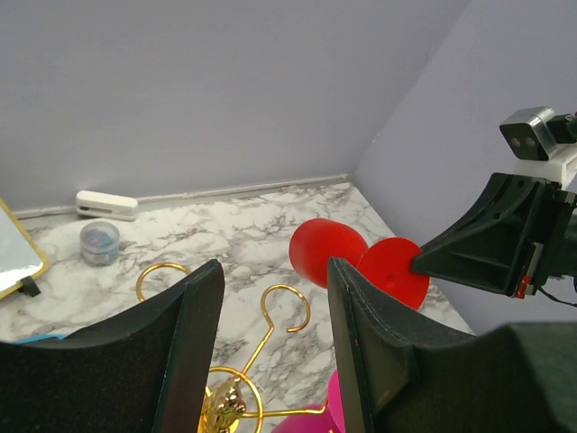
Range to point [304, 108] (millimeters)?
794 mm

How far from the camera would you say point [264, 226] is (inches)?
32.3 in

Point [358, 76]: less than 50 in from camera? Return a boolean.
True

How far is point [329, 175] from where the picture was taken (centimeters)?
107.0 cm

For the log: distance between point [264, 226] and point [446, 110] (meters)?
0.539 m

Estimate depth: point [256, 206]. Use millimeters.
857 mm

